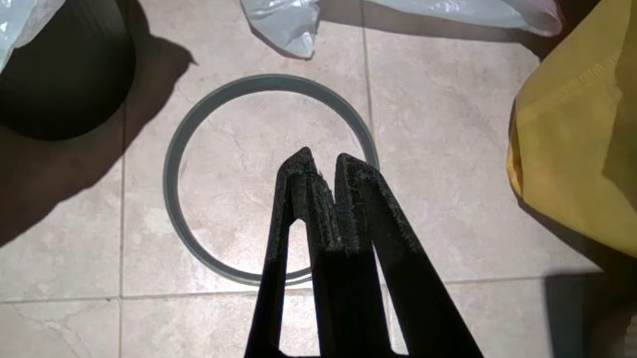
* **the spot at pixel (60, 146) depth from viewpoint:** 27.3 inches
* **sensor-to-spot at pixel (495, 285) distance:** 26.0 inches
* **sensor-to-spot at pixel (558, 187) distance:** 24.6 inches
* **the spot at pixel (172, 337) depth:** 25.3 inches
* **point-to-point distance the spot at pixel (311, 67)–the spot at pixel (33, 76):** 12.5 inches
